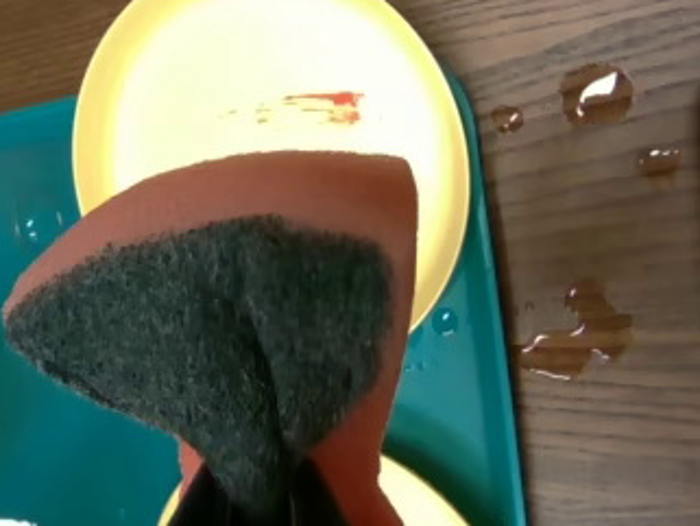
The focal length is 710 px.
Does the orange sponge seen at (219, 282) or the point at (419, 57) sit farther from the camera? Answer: The point at (419, 57) is the farther one.
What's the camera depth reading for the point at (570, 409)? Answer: Somewhere near 30.7 cm.
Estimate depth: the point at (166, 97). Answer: Somewhere near 31.7 cm.
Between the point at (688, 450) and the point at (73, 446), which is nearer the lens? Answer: Pretty sure it's the point at (688, 450).
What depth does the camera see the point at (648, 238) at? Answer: Somewhere near 28.7 cm.
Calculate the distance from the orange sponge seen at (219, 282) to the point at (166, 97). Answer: About 25.2 cm.
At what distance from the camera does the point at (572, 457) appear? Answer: Looks like 31.0 cm.
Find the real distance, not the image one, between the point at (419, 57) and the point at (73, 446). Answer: It comes to 29.0 cm.
